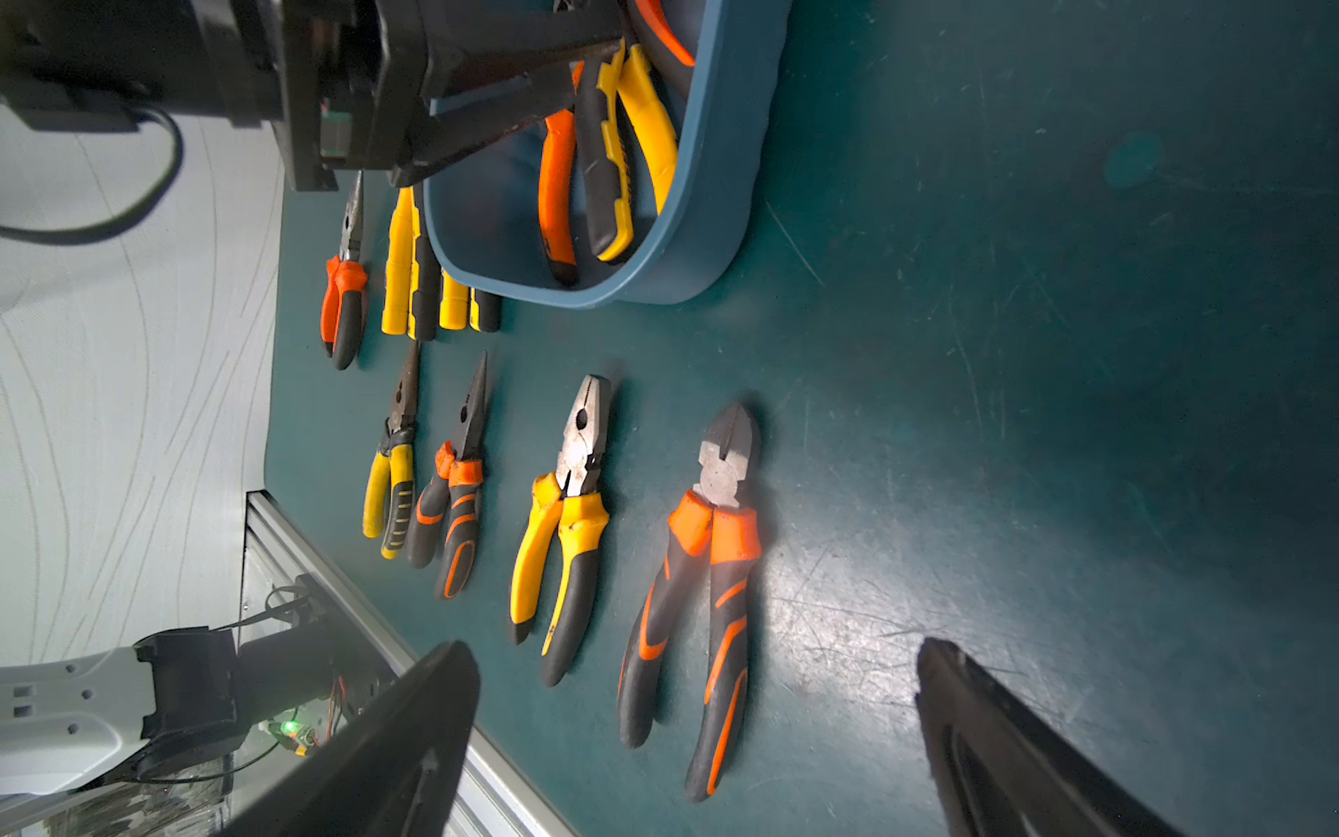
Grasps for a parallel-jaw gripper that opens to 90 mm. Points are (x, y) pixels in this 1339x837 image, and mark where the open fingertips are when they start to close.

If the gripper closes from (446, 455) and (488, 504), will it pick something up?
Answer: Yes

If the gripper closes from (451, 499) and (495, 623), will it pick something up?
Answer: No

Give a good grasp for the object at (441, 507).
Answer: [[429, 468], [496, 507]]

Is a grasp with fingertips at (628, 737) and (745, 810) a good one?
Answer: No

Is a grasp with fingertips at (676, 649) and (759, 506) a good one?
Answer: No

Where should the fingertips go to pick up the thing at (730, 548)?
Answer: [[650, 559], [778, 630]]

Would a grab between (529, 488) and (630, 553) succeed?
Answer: Yes

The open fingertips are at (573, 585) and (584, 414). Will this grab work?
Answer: No

